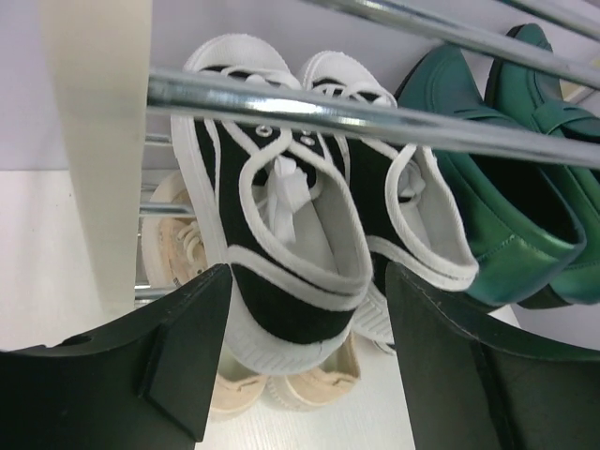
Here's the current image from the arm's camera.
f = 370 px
<question>is the chrome bar @ [411, 19] too far away for the fingertips if they can only reach 25cm?</question>
<answer>No.</answer>
<question>If the robot picked up the green dress shoe @ [526, 234], would it need to carry it left or right to reach the black-and-white sneaker @ [279, 219]?</question>
<answer>Left.</answer>
<question>Hey, can you tell me whether the chrome bar @ [411, 19] is closer to the camera or farther from it than the green dress shoe @ [526, 234]?</question>
<answer>Closer.</answer>
<question>In the photo, compared with the chrome bar @ [411, 19], is the green dress shoe @ [526, 234] down or up?</question>
<answer>Down.</answer>
<question>On the screen, to get to the black-and-white sneaker @ [279, 219], which vertical direction does the chrome bar @ [411, 19] need to take?</question>
<answer>Down.</answer>
